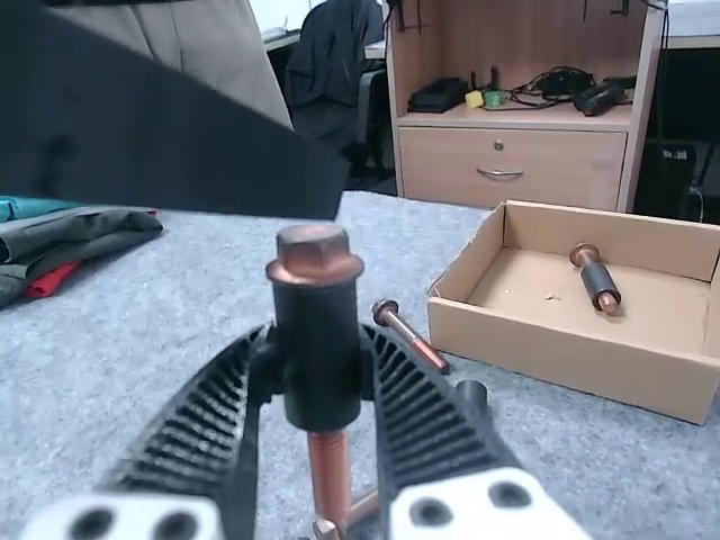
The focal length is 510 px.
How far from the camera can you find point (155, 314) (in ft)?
1.296

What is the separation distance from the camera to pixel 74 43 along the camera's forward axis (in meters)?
0.074

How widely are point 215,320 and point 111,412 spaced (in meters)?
0.094

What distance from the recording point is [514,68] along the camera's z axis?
4.033ft

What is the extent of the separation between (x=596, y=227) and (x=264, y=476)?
0.936ft

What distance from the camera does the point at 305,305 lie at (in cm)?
11.0

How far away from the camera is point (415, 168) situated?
122.7 centimetres

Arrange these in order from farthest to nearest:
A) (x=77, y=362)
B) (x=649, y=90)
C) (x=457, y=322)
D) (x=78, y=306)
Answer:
(x=649, y=90), (x=78, y=306), (x=77, y=362), (x=457, y=322)

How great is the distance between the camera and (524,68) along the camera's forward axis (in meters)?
1.218

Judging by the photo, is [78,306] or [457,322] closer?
[457,322]

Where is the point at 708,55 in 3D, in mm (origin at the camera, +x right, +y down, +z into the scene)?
(779, -457, 1119)

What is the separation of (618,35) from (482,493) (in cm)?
126.8

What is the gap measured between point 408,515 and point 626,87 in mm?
1254

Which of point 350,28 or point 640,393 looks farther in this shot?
point 350,28

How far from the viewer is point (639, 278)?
1.176 ft

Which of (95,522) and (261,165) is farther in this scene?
(261,165)

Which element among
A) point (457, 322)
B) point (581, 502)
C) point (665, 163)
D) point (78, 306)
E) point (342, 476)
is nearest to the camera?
point (342, 476)

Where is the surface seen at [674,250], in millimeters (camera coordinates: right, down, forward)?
(219, -9, 351)

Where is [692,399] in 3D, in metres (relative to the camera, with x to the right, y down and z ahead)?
(0.163, 0.066, 0.246)

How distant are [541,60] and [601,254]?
3.184ft

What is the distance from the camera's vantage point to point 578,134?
1022 millimetres

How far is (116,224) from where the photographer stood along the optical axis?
492 millimetres
